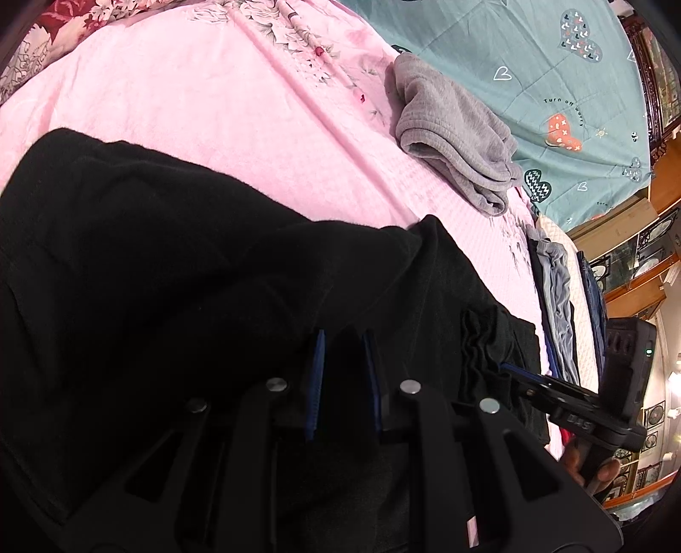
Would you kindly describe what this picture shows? A black gripper is over a black piece of fabric on a pink floral sheet, with a folded grey cloth, a teal patterned fabric and another gripper-like device nearby.
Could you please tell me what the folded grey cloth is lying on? The folded grey cloth is lying on a pink floral sheet.
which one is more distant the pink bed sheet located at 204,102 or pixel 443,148 pixel 443,148
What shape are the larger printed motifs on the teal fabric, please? Mostly heart-shaped.
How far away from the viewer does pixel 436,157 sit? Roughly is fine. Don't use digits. twenty-seven centimetres
